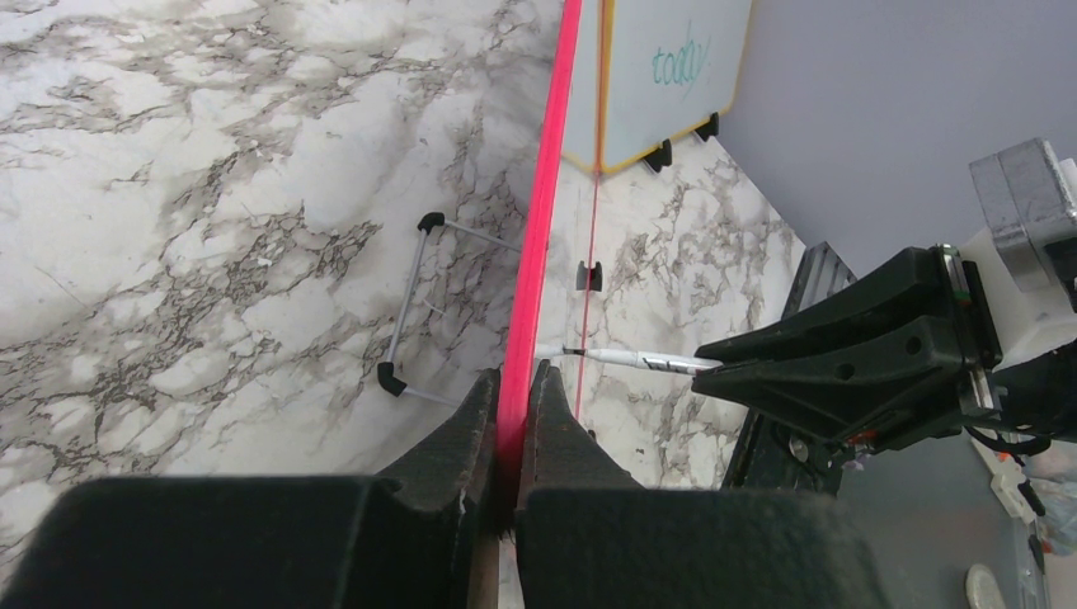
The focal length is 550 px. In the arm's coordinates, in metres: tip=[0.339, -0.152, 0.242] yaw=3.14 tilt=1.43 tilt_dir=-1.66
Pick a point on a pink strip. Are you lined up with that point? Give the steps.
Pink strip: at (536, 235)
Where the gripper would land if lowered vertically: (324, 512)
Gap right in the image ≈ -0.012 m, ignoring height (the point only appears right of the landing spot because of the viewpoint)
Gap up in the image ≈ 0.025 m
Image right, in the arm's axes = (cos(yaw), sin(yaw)) = (cos(3.14), sin(3.14)) = (-1.000, 0.002)
Image up, in the arm's axes = (-sin(yaw), cos(yaw)) = (-0.002, -1.000)
Move = gap right × image right + gap up × image up = -0.012 × (-1.000, 0.002) + 0.025 × (-0.002, -1.000) = (0.012, -0.025) m
Target = tip + move = (0.339, -0.152) + (0.012, -0.025) = (0.351, -0.177) m
Distance to move = √(0.012² + (-0.025)²) = 0.028 m
Lined up (within 0.02 m)? 0.028 ≥ 0.02, so no
